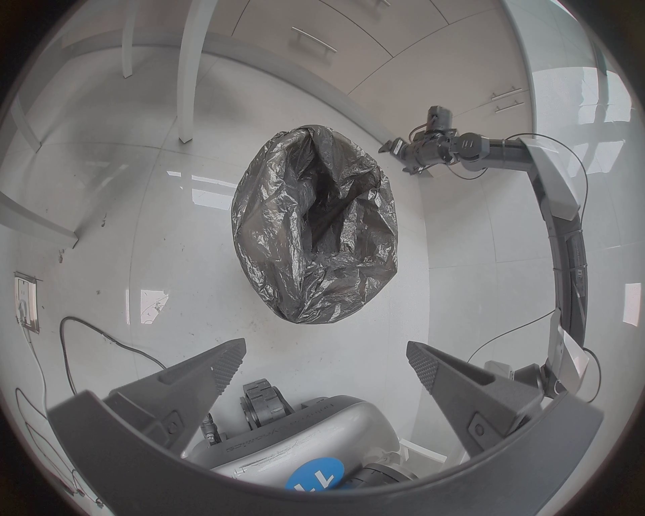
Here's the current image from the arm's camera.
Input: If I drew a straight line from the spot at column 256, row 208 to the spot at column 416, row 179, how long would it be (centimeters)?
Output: 124.8 cm.
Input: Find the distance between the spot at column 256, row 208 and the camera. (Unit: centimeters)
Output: 15.3 cm.
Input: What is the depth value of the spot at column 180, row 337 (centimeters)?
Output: 27.3 cm.
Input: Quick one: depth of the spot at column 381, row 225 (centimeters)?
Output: 27.4 cm.
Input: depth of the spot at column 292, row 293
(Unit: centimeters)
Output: 14.6 cm.
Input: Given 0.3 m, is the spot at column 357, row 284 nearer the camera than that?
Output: Yes.
